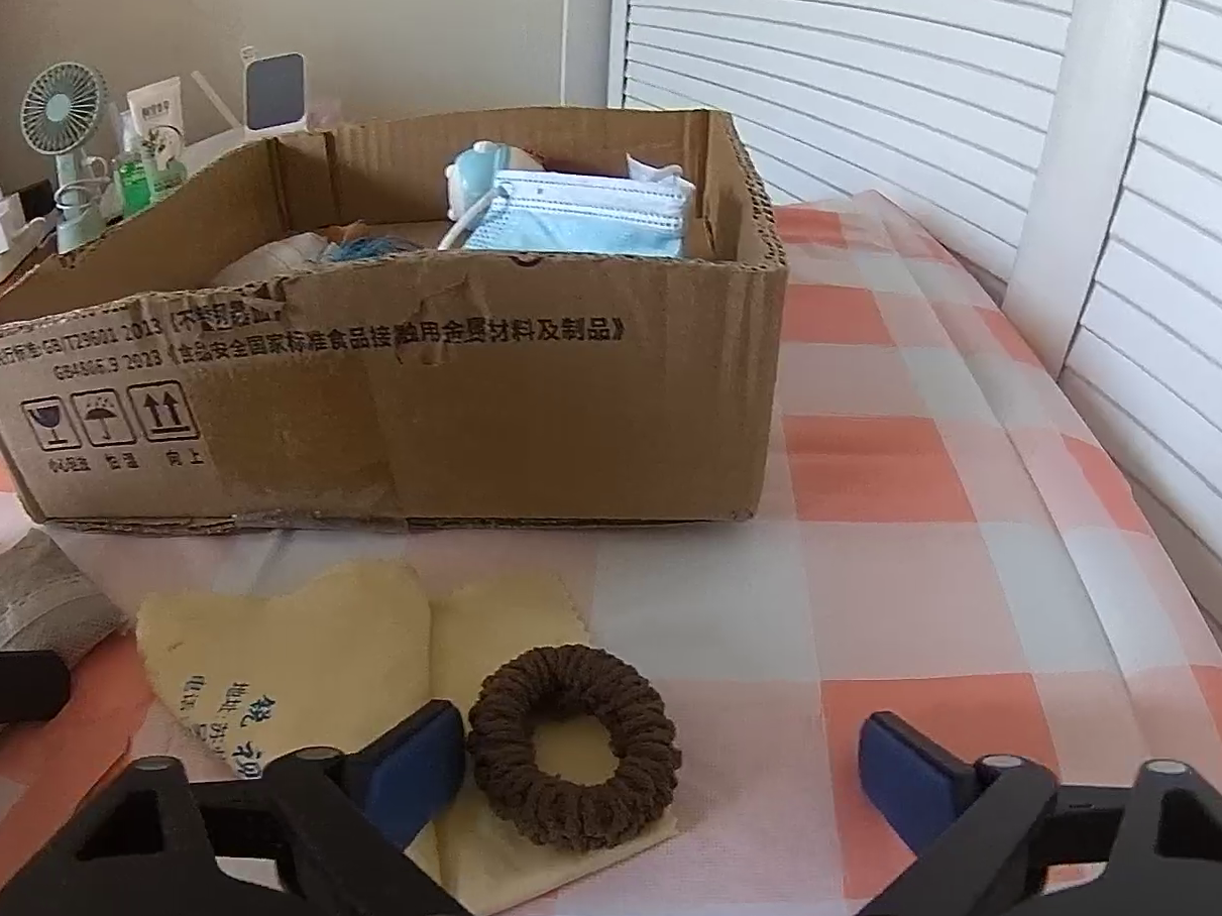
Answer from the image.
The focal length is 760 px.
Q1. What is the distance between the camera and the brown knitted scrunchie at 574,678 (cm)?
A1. 15.6

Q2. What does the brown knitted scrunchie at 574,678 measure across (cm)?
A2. 4.0

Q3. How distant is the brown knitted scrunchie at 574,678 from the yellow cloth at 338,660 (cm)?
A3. 5.6

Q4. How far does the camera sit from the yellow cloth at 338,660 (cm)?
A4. 15.9

